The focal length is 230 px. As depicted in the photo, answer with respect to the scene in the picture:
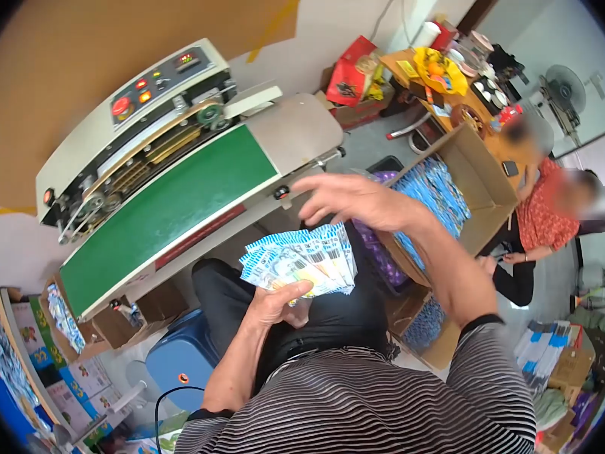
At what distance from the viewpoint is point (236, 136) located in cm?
44.7

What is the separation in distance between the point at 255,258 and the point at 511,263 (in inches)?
57.55

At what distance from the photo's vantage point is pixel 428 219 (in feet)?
0.833

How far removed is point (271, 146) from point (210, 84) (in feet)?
0.581

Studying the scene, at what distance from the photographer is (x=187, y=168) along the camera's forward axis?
0.423 m

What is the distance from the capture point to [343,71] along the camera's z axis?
841 mm

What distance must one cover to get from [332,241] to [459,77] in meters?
0.942

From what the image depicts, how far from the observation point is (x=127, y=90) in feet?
0.989

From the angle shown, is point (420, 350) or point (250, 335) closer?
point (250, 335)

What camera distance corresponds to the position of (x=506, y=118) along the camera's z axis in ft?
1.815

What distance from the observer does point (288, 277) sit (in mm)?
317

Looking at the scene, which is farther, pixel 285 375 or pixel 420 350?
pixel 420 350

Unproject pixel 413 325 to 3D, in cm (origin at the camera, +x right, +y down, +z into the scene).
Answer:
(46.8, 41.8, 83.2)

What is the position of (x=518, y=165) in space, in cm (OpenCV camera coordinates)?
(99.7, -27.7, 68.2)

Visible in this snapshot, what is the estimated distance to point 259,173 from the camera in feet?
1.445

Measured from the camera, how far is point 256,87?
1.296ft

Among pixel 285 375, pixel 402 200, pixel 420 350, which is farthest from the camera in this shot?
pixel 420 350

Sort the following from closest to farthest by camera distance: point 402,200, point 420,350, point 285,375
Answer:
point 402,200 < point 285,375 < point 420,350

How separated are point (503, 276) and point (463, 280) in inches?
48.50

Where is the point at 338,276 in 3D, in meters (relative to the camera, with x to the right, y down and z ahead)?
(0.048, 0.066, 0.302)

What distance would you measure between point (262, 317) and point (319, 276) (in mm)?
112

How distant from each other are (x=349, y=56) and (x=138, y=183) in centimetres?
94.3
